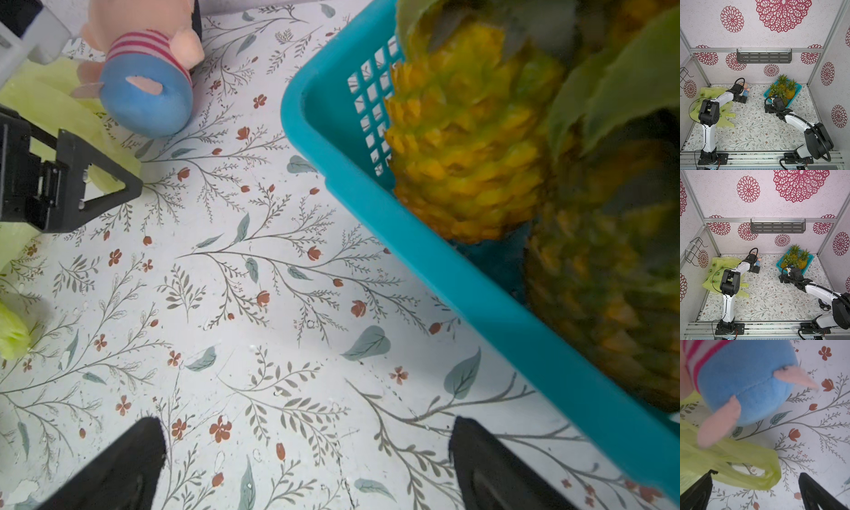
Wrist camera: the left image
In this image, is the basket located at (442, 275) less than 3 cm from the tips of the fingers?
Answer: No
